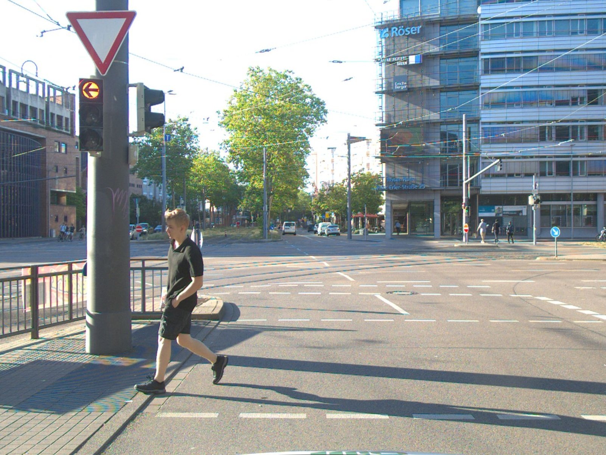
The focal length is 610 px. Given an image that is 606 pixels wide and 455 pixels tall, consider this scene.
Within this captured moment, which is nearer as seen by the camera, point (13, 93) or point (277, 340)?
point (277, 340)

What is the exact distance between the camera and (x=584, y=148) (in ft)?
191

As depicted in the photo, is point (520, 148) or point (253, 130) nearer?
point (520, 148)

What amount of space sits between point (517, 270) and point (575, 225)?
44554mm

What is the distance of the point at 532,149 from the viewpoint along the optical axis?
58842 millimetres

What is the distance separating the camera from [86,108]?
283 inches

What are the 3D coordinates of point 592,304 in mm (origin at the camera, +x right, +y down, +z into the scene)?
(5894, 1485, 12227)

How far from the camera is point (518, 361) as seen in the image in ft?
22.9

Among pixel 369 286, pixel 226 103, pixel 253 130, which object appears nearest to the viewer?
pixel 369 286

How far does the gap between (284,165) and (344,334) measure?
7091 centimetres

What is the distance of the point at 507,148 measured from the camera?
59.3 m

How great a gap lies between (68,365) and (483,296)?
9.36 metres

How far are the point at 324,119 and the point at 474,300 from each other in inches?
2493

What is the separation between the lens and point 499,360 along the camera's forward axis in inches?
278

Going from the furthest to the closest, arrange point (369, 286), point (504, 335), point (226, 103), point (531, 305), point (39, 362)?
point (226, 103) > point (369, 286) > point (531, 305) > point (504, 335) > point (39, 362)

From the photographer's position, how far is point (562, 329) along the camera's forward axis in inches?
362

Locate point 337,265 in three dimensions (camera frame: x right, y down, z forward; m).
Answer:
(1.33, 1.40, 23.52)

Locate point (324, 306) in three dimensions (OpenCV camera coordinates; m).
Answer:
(0.42, 1.45, 11.78)

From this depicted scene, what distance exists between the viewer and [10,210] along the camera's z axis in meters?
61.5

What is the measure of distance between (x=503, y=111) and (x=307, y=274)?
45.8 meters

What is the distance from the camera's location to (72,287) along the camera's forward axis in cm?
926

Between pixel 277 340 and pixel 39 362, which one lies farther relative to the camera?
pixel 277 340

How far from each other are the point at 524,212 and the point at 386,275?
153 ft
